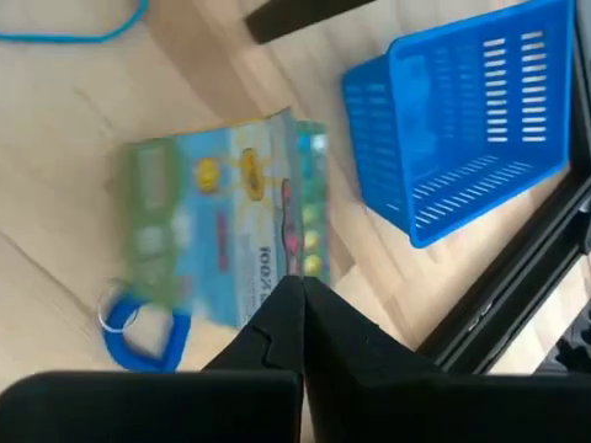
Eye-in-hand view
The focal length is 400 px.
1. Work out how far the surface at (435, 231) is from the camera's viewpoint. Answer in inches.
Roughly 9.1 inches.
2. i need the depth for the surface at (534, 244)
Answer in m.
Roughly 0.369 metres.
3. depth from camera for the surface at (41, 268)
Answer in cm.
Roughly 18.1 centimetres.
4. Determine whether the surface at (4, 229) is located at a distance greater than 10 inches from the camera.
Nope.
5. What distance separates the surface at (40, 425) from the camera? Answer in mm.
Roughly 32 millimetres.
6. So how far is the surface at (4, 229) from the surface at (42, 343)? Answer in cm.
Roughly 6.0 centimetres.
